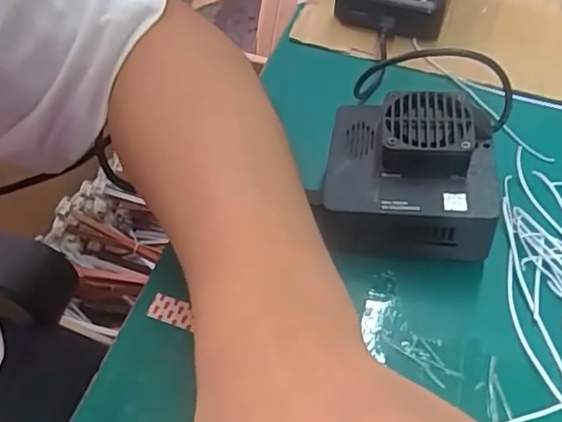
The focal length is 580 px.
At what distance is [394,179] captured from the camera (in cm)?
26.2

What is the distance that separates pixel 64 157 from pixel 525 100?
0.27 meters

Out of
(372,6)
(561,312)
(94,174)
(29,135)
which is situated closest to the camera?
(561,312)

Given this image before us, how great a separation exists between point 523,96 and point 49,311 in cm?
39.0

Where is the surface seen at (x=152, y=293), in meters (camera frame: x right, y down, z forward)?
(-0.059, 0.038, 0.263)

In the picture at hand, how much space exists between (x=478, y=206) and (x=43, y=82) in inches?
8.06

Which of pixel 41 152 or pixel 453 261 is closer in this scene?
pixel 453 261

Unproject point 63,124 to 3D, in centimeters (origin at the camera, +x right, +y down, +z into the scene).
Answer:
(-11.0, -4.4, 28.9)

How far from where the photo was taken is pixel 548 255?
10.71 inches

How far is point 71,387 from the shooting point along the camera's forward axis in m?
0.47

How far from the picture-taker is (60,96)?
0.905 feet

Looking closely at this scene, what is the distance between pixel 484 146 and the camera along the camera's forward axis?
10.65 inches

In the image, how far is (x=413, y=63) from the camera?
0.36 meters

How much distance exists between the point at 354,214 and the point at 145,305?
0.10m

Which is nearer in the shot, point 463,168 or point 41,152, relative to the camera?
point 463,168

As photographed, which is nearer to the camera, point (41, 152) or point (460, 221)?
point (460, 221)

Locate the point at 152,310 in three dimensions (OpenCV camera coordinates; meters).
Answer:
(-0.058, 0.045, 0.258)

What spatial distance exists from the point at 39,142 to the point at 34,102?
0.03 m

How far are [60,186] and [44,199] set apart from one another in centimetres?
3.9

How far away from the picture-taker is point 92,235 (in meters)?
1.05

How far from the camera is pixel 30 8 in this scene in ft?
0.83

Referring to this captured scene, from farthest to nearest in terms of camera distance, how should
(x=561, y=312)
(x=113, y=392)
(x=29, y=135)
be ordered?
(x=29, y=135)
(x=561, y=312)
(x=113, y=392)

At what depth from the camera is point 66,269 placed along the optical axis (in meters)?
0.48
